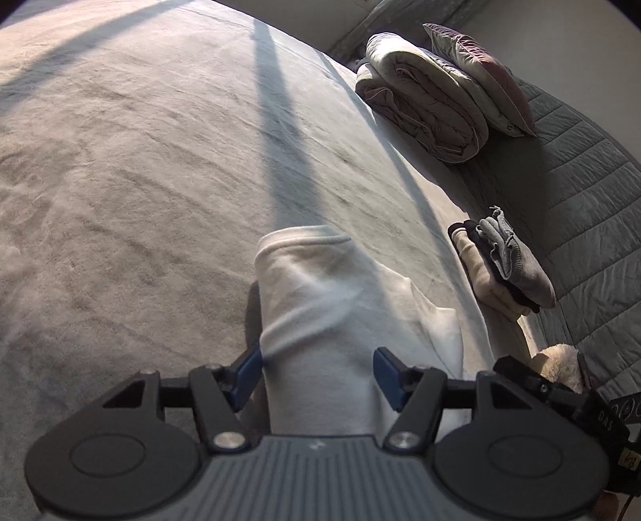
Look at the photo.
[INFO] the surface at (405, 126) or the surface at (455, 295) farther away: The surface at (405, 126)
[INFO] depth to the surface at (283, 362): 0.141 meters
[INFO] the surface at (402, 307) farther than the surface at (355, 316) by: 0.037 meters
[INFO] the surface at (511, 351) observed depth: 0.451 meters
[INFO] depth of the surface at (343, 101): 0.665 meters
